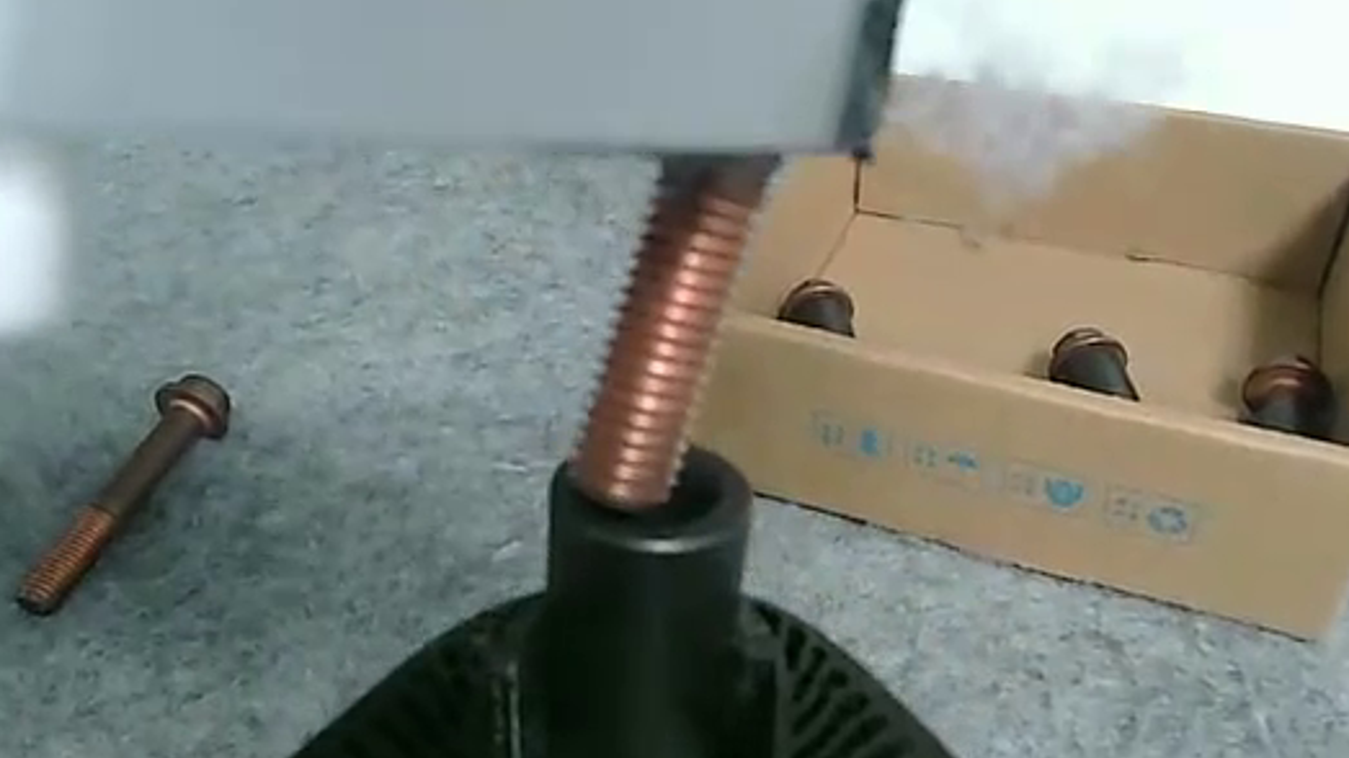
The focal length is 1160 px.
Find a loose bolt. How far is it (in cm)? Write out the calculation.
Position in the image: (119, 493)
Edge pixels: (18, 590), (217, 384)
Apparent span = sqrt((217 - 18)^2 + (590 - 384)^2) = 286 px
Physical span ≈ 7.2 cm
Depth = focal length * physical span / apparent span = 1160 * 7.2 / 286 = 29.2 cm
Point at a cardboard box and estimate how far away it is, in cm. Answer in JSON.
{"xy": [1061, 493], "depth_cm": 25.6}
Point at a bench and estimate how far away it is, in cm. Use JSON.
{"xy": [236, 272], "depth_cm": 38.6}
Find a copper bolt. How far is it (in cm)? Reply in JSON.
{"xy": [671, 320], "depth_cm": 10.2}
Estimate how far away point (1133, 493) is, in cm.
24.9
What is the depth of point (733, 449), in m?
0.286
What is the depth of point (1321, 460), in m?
0.227
